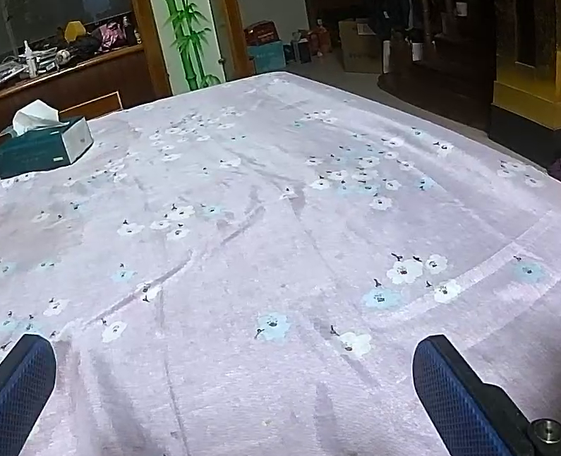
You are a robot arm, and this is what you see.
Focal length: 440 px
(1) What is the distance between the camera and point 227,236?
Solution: Approximately 35.3cm
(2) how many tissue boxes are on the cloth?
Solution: There's one.
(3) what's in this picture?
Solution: A large surface covered with a pale flowered cloth, with a tissue box on the left, two gripper fingers at the bottom edge and a cluttered room behind.
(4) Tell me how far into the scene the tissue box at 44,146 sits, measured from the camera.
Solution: Approximately 55.7cm
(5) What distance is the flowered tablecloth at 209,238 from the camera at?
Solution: Approximately 35.2cm
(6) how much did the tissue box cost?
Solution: Can't tell its price from the photo.
